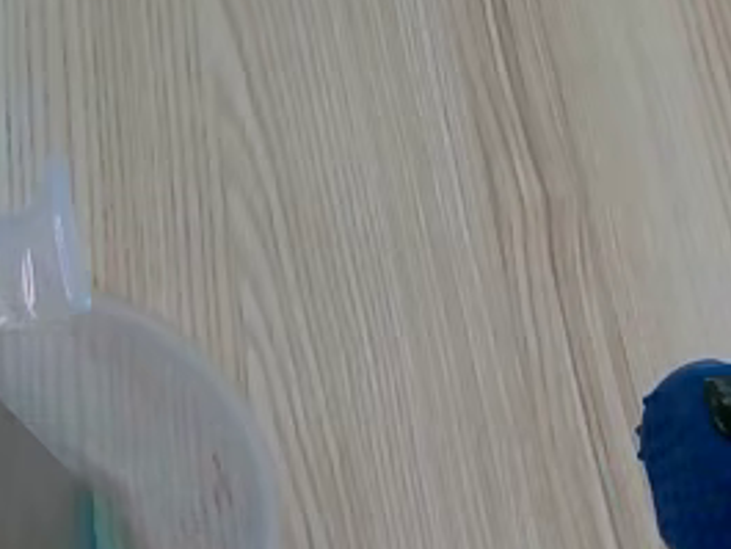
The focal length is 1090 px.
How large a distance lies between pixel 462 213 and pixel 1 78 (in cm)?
14.7

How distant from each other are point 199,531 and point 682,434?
0.20m

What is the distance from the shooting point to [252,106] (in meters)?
0.34

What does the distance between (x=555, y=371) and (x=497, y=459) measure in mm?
36

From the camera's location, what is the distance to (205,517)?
0.932 feet

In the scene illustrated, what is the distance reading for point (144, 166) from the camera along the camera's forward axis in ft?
1.06

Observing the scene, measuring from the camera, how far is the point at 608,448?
33.2 cm

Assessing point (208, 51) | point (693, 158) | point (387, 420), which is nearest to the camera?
point (387, 420)

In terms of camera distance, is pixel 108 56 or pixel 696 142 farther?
pixel 696 142

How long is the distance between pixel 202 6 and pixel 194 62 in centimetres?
2.1

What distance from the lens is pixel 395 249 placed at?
33.8 cm

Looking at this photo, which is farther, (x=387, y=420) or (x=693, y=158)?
(x=693, y=158)

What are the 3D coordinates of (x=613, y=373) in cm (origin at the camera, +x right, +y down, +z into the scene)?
(7.8, 3.2, 34.3)

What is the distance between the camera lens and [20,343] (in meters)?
0.29

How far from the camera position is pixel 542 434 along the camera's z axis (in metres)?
0.33

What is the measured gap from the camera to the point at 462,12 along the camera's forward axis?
1.250ft

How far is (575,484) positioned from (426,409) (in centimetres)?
5.1

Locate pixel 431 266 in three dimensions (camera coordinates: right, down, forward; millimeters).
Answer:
(20, -2, 339)

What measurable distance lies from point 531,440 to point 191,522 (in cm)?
10.6

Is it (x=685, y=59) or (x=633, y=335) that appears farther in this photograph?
(x=685, y=59)

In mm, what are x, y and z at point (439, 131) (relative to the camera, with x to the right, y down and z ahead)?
(24, -46, 359)

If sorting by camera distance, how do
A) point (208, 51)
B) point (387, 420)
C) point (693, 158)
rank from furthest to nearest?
point (693, 158) → point (208, 51) → point (387, 420)

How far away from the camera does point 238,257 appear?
12.64 inches
